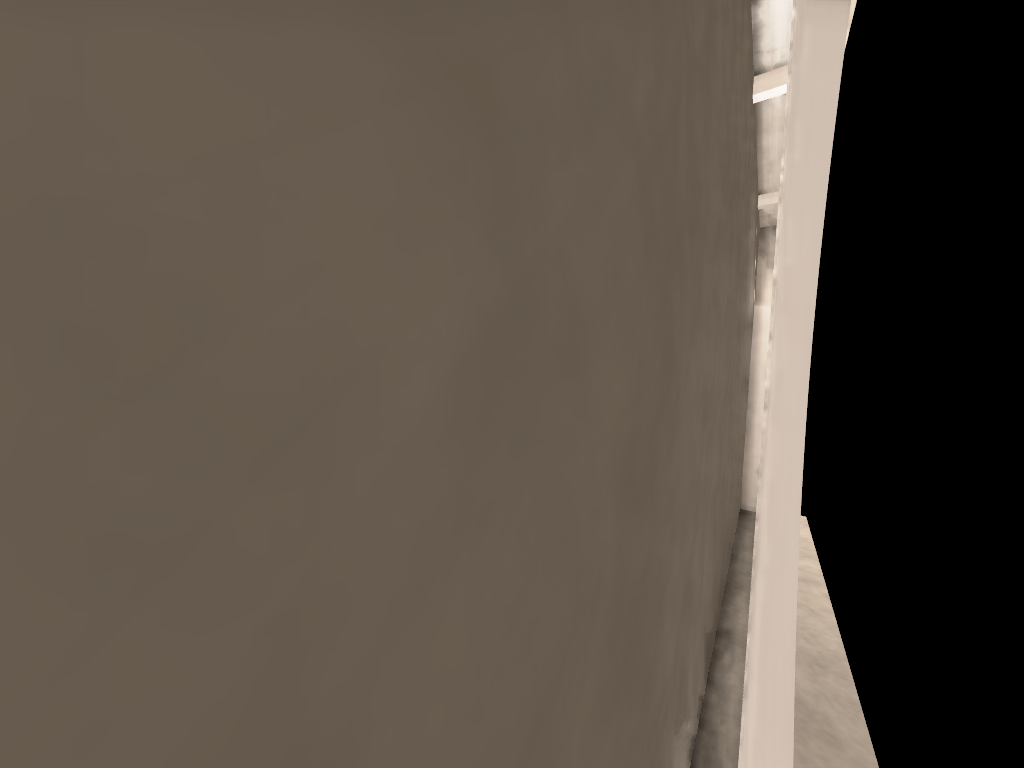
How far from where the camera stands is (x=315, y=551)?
20.1 cm

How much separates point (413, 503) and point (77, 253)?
0.660ft

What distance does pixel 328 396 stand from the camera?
0.664ft

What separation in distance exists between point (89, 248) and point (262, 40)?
12.2 centimetres

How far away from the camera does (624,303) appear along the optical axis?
602 millimetres

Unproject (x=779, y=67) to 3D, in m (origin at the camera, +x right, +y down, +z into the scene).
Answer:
(1.882, -2.227, 2.561)

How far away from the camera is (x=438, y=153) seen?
10.11 inches

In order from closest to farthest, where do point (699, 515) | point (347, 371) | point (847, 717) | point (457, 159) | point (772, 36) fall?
1. point (347, 371)
2. point (457, 159)
3. point (699, 515)
4. point (847, 717)
5. point (772, 36)

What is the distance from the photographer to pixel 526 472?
37.9 centimetres

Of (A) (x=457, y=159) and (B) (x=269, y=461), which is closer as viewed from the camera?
(B) (x=269, y=461)

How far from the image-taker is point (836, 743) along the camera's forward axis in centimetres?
200.7

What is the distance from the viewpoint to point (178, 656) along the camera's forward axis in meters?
0.155

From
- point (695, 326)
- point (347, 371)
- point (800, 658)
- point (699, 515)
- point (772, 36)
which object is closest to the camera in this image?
point (347, 371)

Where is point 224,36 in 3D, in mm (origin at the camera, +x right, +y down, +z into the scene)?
(-123, -149, 156)

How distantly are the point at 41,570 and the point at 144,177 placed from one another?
0.144m

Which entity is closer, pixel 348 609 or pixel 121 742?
pixel 121 742

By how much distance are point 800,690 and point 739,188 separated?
3.198m

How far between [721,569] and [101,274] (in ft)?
11.973

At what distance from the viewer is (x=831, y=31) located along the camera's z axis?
0.65 inches

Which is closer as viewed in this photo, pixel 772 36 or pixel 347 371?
pixel 347 371

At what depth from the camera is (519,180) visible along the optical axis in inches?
13.33

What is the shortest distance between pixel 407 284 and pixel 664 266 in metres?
0.725

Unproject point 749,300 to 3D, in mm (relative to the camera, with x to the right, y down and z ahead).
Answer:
(2654, -933, 4067)
